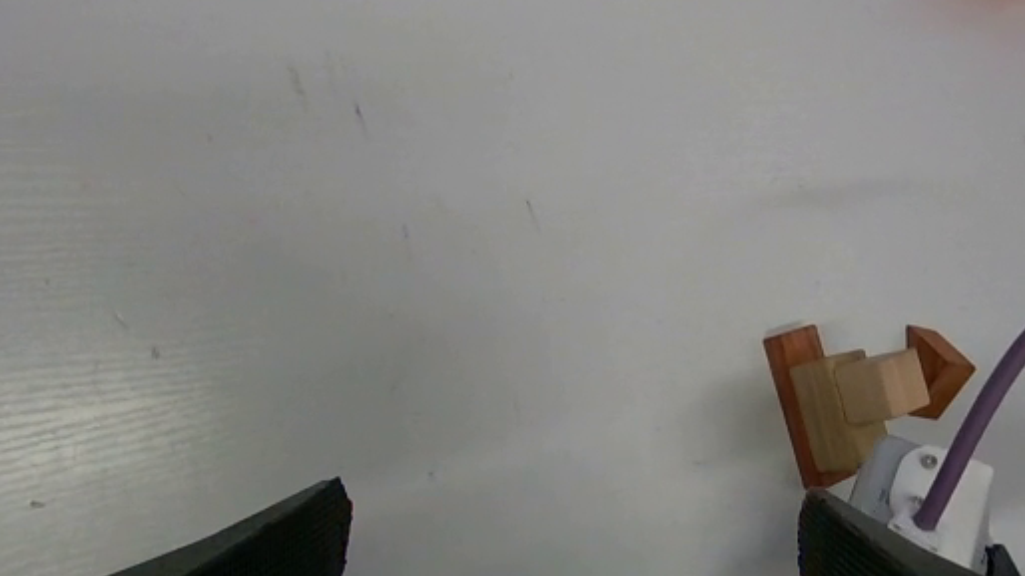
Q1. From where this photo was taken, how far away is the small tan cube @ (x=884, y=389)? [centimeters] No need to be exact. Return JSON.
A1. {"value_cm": 38}

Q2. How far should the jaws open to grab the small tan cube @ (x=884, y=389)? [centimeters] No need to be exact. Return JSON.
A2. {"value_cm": 4}

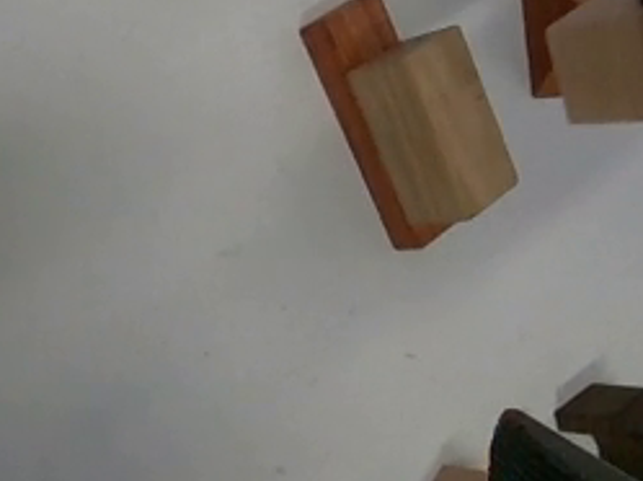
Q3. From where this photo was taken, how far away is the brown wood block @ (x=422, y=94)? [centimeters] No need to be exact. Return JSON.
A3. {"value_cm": 33}

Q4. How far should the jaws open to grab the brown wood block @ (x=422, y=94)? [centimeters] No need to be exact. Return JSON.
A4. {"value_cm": 4}

